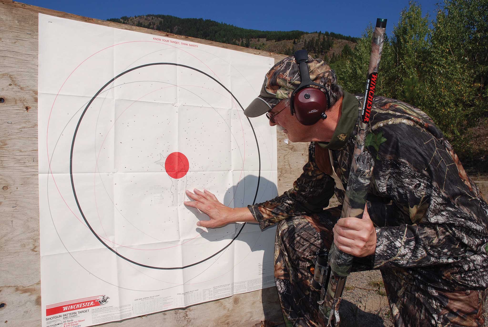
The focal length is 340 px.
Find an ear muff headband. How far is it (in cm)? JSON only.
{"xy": [306, 90], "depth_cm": 102.1}
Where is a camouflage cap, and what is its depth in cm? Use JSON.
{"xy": [286, 83], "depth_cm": 110.0}
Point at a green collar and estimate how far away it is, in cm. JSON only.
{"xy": [344, 123], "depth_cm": 109.5}
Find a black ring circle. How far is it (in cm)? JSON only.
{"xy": [73, 144], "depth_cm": 118.2}
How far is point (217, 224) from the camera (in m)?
1.37
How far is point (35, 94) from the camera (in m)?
1.14
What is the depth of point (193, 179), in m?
1.38
